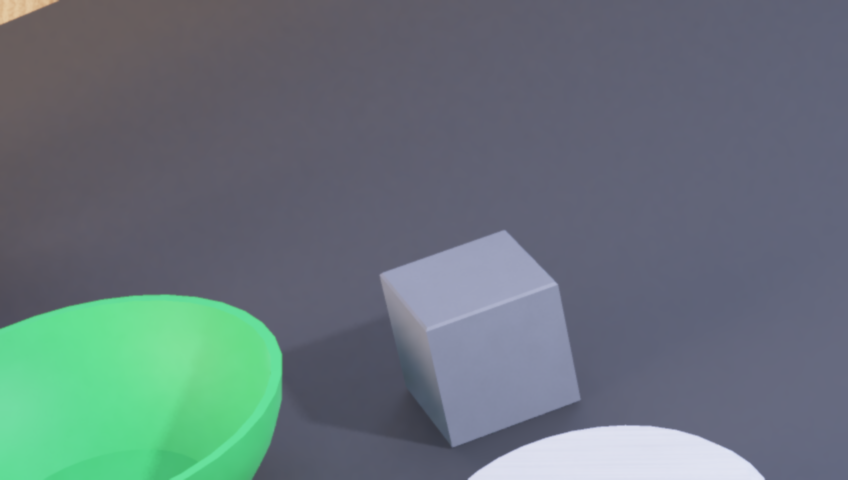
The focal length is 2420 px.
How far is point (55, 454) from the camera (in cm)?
69.8
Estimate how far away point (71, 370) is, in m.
0.706
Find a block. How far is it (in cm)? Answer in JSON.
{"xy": [481, 337], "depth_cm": 66.1}
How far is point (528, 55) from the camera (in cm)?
89.9
